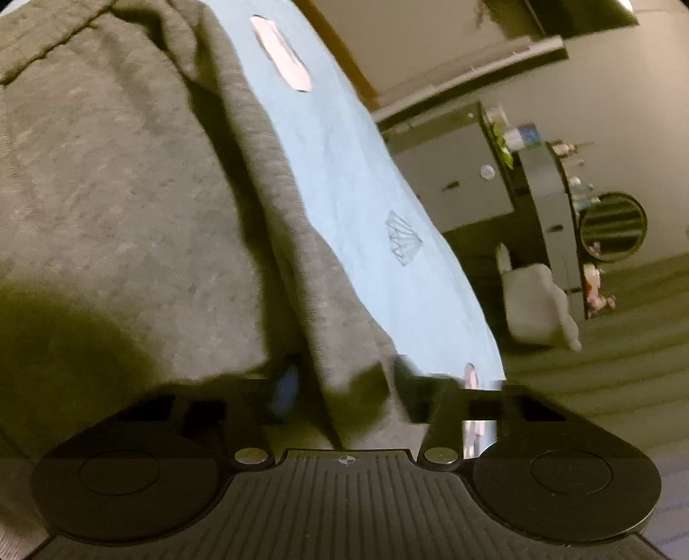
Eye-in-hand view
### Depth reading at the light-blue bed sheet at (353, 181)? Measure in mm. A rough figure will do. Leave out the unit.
252

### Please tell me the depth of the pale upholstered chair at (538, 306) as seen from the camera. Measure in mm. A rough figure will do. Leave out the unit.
1142

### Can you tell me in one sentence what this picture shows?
It shows a tilted view of a bedroom from a gripper-mounted camera, with bedding up close and furniture along the wall behind it.

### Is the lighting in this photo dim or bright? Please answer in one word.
Dim

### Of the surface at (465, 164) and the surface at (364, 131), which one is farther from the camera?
surface at (465, 164)

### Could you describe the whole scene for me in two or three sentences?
A dark gripper at the bottom edge reaches over a greyish-brown blanket lying on a light-blue sheet with printed shell-like shapes. Beyond the bed are pale drawers, a whitish chair, a round mirror and an assortment of small items. Long curtains hang at the right, and the whole room appears tilted.

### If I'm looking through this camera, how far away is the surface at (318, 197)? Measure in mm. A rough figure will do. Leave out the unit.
211

